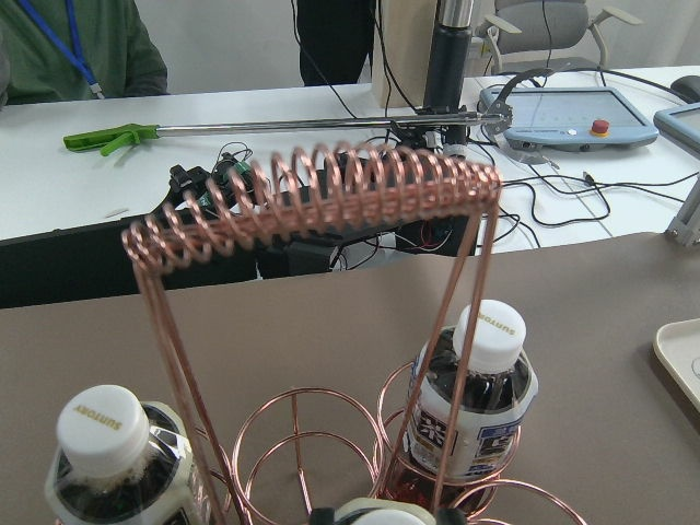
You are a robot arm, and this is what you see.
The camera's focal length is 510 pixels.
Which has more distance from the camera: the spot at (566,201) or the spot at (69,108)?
spot at (69,108)
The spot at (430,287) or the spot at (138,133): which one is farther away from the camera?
spot at (138,133)
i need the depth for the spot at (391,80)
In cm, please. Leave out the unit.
101.9
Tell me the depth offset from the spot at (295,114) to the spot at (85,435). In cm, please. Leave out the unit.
-83.5
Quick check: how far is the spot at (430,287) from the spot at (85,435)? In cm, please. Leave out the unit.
39.4
